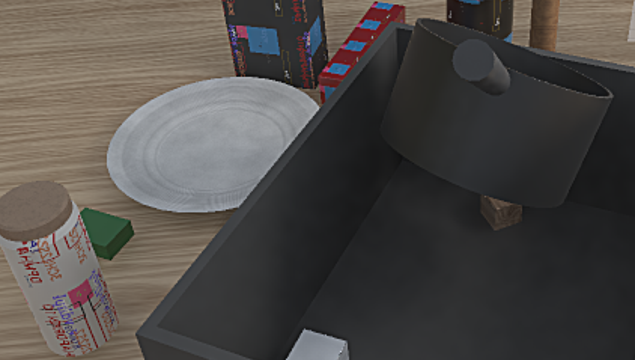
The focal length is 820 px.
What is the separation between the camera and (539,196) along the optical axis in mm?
615

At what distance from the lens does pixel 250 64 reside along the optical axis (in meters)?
1.015

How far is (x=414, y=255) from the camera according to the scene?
78.4 centimetres

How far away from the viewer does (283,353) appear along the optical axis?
71.8 cm

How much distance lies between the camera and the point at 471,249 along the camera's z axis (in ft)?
2.565

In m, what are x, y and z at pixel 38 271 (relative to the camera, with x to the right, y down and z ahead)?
(-0.212, 0.069, 0.670)

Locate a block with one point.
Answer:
[106,232]

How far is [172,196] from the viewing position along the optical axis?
870mm

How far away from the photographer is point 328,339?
687 mm

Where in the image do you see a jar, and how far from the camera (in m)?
[54, 267], 0.671 m

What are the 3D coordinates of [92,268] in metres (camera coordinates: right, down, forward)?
(-0.181, 0.071, 0.705)

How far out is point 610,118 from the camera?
2.396 feet
